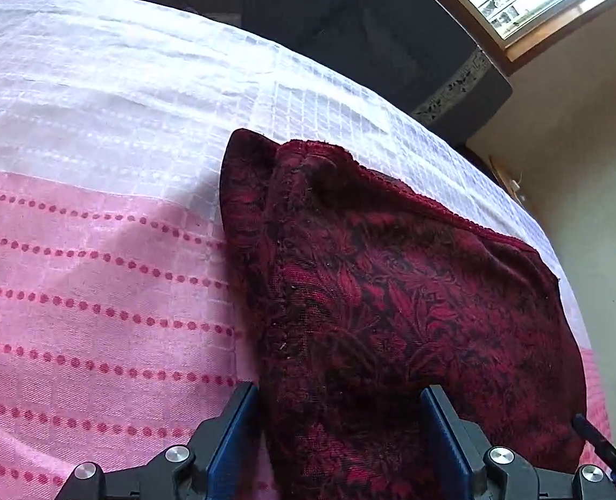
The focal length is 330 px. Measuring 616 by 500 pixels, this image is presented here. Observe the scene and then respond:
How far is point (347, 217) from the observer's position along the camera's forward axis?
0.14 meters

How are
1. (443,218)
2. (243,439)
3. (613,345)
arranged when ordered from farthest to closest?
(613,345)
(443,218)
(243,439)

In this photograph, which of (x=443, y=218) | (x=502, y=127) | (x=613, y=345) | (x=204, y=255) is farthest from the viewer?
(x=502, y=127)

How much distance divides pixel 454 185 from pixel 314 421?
377mm

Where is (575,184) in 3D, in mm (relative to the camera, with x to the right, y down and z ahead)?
(1455, -439, 1382)

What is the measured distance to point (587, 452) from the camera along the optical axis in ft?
1.00

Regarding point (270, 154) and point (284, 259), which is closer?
point (284, 259)

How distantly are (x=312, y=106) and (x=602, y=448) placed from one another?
1.410 feet

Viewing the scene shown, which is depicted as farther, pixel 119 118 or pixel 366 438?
pixel 119 118

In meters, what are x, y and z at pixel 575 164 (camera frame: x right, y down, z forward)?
(1.485, -0.569, 1.391)

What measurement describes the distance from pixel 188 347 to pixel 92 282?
4.4 cm

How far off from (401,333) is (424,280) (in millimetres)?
37

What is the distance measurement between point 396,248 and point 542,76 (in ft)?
5.82

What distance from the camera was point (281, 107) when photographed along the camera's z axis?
9.52 inches

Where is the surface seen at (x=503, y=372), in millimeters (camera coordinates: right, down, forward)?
(100, 60, 139)

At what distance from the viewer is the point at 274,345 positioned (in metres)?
0.10

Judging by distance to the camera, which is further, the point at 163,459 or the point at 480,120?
the point at 480,120

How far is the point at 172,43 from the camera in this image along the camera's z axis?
21.2 centimetres

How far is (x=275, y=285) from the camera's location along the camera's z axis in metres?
0.11

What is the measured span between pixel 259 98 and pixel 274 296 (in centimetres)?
18.2

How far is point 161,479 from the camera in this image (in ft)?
0.19

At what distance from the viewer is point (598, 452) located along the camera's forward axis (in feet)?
0.59

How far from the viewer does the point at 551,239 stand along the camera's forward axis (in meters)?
1.46
